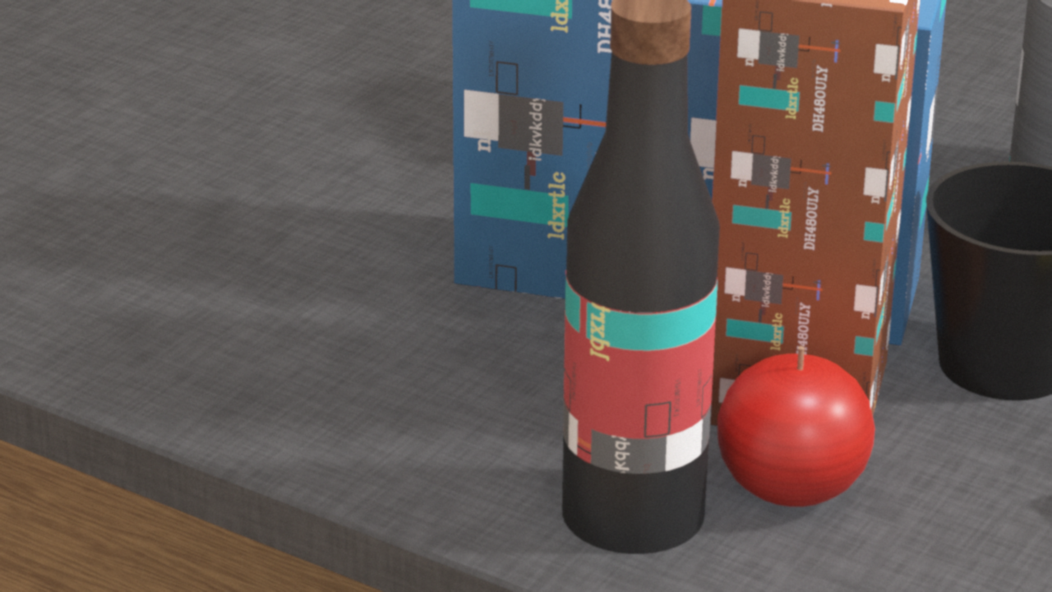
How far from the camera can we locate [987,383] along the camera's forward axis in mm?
1172

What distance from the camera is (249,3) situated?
60.63 inches

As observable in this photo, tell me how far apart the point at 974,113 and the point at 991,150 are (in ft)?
0.144

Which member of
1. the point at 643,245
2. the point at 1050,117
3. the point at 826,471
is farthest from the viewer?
the point at 1050,117

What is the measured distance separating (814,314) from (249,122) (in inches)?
16.24

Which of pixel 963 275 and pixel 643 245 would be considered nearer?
pixel 643 245

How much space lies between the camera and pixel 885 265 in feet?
3.669

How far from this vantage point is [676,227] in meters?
1.002

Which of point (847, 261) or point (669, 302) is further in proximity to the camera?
point (847, 261)

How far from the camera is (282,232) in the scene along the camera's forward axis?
1.303 metres

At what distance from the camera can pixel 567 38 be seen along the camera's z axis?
3.867ft

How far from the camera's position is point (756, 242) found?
110.3 centimetres

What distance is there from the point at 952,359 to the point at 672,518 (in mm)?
184

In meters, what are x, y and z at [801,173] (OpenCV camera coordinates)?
(0.114, -0.050, 1.082)

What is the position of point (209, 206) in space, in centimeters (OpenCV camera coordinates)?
(-16.0, -4.5, 132.5)

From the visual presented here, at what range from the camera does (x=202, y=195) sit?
133.5cm

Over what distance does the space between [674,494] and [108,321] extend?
12.28 inches
